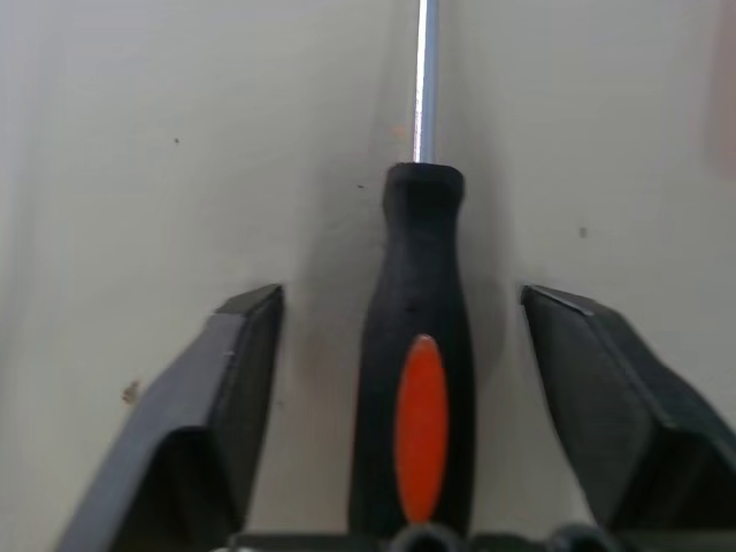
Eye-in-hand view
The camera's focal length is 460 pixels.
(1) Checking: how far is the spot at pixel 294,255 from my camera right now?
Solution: 103 mm.
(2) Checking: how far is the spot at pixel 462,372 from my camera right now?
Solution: 82 mm.
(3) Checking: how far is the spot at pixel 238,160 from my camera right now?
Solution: 105 mm.
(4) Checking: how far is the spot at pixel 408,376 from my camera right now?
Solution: 80 mm.
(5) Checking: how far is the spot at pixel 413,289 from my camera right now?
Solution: 87 mm.
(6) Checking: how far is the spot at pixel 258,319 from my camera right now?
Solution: 84 mm.
